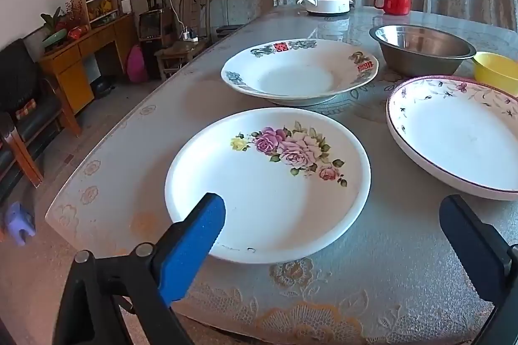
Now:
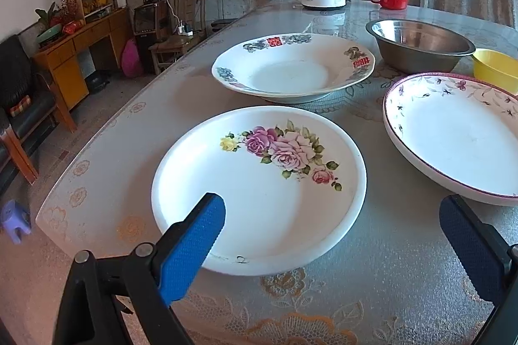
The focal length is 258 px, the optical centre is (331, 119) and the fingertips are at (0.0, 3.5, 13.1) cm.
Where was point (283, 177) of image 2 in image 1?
[291, 175]
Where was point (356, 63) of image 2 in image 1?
[360, 67]
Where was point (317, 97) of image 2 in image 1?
[323, 100]
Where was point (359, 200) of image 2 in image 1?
[363, 195]
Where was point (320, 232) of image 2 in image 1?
[326, 225]
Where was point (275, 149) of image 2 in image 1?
[284, 149]
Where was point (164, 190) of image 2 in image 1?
[177, 187]
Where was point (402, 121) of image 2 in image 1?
[405, 122]
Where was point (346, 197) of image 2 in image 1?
[351, 192]
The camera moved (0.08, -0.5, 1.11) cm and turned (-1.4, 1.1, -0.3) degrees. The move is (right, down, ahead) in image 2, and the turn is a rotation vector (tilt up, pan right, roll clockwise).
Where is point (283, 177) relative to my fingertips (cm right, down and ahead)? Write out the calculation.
Same point in image 1: (291, 175)
Lens distortion: small
Corrected for the turn = (291, 175) rotated by (1.4, -1.1, 0.3) degrees = (286, 168)
Disparity in y = 168 - 177 = -9 px, too small to triangulate
Depth by eye ≈ 19.0 cm
Right of the camera ≈ -3.7 cm
Down from the camera ≈ 4.4 cm
From the fingertips = (right, down, depth) - fingertips = (-3.7, 4.4, 19.0) - (0.0, 3.5, 13.1) = (-3.7, 0.9, 5.9) cm
Would the fingertips close on that exact spot? no
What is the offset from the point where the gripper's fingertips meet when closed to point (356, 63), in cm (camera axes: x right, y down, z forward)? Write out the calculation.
Same point in image 1: (360, 67)
Lens distortion: small
Corrected for the turn = (360, 67) rotated by (1.4, -1.1, 0.3) degrees = (355, 61)
Disparity in y = 61 - 63 = -2 px, too small to triangulate
Depth by eye ≈ 31.4 cm
Right of the camera = (x - centre x) · depth / focal length = (356 - 331) · 31.4 / 258 = 3.0 cm
Down from the camera = (y - centre y) · depth / focal length = (63 - 119) · 31.4 / 258 = -6.8 cm
From the fingertips = (right, down, depth) - fingertips = (3.0, -6.8, 31.4) - (0.0, 3.5, 13.1) = (3.0, -10.3, 18.3) cm
Would the fingertips close on that exact spot? no
